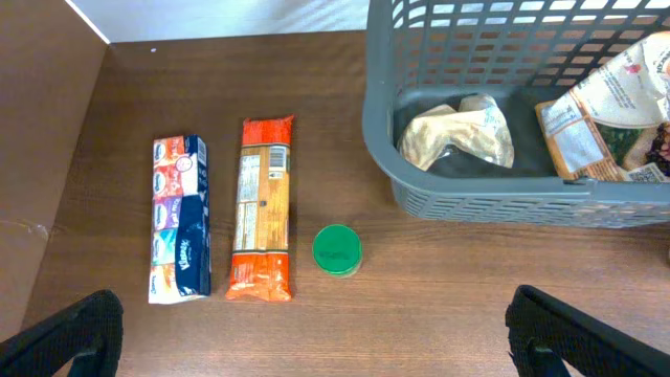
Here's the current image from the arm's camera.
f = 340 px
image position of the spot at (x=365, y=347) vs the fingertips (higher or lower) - lower
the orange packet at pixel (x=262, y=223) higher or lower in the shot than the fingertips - higher
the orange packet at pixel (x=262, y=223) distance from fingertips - 45.0 centimetres
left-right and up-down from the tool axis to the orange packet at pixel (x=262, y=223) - left by 11.5 centimetres, down by 20.9 centimetres
